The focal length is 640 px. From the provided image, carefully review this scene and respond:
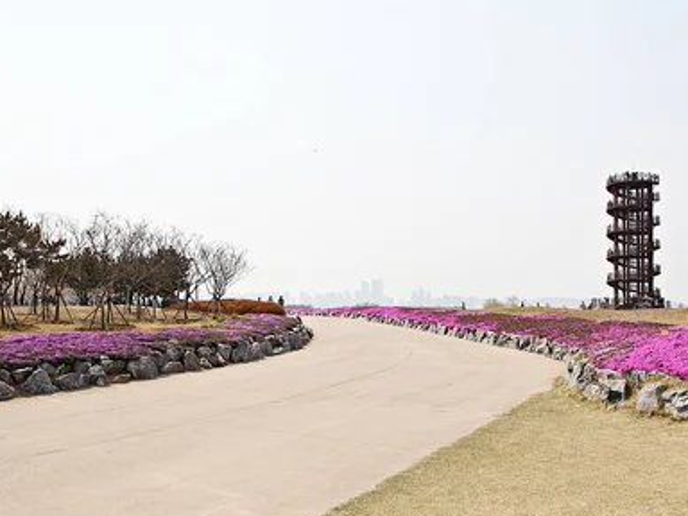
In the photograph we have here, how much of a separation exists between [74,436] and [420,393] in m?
8.02

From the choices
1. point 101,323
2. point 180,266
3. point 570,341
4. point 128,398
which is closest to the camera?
point 128,398

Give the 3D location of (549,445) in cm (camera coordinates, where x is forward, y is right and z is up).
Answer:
(983, 324, -297)

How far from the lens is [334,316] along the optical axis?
61.2m

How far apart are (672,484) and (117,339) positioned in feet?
53.9

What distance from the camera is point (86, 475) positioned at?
29.8ft

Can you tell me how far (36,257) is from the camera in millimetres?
32734

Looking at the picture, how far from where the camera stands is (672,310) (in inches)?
1552

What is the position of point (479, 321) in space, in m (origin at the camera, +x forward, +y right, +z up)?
(36.73, 7.90, -3.73)

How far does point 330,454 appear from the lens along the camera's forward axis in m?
10.1

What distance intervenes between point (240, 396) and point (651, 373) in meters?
9.26

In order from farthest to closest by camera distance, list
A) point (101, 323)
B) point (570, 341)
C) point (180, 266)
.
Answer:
point (180, 266) → point (101, 323) → point (570, 341)

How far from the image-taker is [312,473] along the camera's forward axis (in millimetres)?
9007

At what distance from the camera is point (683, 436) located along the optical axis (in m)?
9.53

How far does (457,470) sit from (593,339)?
1522cm

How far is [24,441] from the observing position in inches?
437

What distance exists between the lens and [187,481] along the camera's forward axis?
882cm

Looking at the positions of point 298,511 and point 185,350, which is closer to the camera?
point 298,511

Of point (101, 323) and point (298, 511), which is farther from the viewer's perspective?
point (101, 323)

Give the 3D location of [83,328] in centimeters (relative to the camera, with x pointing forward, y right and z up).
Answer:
(2603, -1006, -279)

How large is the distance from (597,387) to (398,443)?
510 cm

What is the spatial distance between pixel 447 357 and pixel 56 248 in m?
21.1

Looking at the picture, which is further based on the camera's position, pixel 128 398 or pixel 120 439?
pixel 128 398
